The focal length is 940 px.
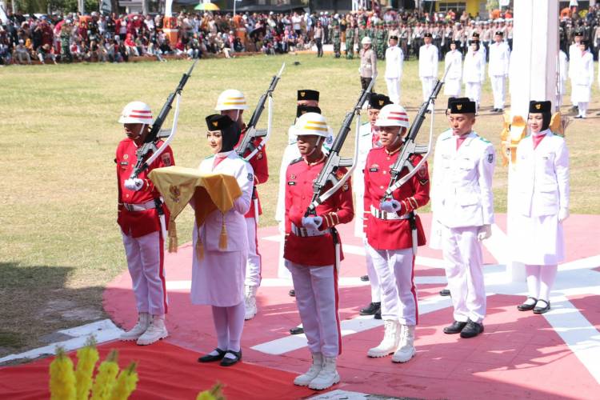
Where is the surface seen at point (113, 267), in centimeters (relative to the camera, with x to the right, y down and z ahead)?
(-214, 77, 1079)

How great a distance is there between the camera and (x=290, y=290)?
9.74 metres

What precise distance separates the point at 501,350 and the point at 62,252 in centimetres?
591

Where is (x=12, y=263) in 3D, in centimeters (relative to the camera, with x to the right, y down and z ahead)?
(-334, 74, 1093)

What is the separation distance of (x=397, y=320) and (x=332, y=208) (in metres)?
1.23

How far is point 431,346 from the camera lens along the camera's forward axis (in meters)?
7.91

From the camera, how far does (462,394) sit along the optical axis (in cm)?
669

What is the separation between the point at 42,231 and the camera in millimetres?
12539

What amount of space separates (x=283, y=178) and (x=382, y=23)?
110ft

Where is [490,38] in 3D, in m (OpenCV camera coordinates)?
(7.85, -6.70, 38.91)

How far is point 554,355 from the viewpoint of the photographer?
752 centimetres

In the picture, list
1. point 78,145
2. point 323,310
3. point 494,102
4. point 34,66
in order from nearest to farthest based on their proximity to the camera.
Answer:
point 323,310 < point 78,145 < point 494,102 < point 34,66

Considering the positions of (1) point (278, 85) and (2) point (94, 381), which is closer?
(2) point (94, 381)

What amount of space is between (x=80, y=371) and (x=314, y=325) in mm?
4209

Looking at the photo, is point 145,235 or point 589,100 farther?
point 589,100

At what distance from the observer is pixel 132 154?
8.09 meters

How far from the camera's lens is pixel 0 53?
34.9 metres

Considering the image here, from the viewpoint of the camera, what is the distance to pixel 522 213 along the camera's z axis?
8773 mm

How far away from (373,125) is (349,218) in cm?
231

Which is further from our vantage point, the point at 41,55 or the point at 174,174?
the point at 41,55

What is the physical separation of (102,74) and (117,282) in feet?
77.0

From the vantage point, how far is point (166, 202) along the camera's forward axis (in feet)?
23.6

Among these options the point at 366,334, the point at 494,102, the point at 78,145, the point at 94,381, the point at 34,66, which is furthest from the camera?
the point at 34,66
